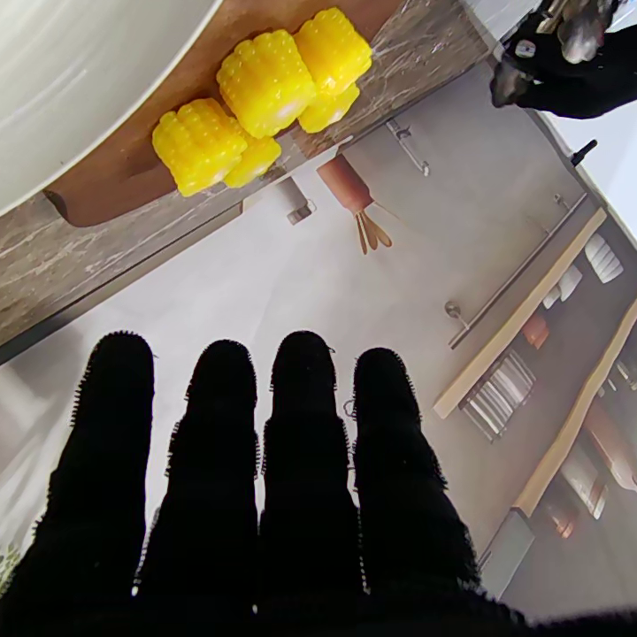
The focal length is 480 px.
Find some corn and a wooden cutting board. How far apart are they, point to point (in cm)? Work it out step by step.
Corn: at (267, 87), depth: about 24.4 cm
Wooden cutting board: at (118, 180), depth: about 28.6 cm
Difference in the image plane: about 9.9 cm
Depth difference = 28.6 - 24.4 = 4.2 cm
Distance = sqrt(difference in the image plane^2 + depth difference^2) = sqrt(9.9^2 + 4.2^2) = 10.8 cm
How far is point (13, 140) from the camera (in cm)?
16.9
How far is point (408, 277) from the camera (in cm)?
86.5
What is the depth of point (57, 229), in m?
0.322
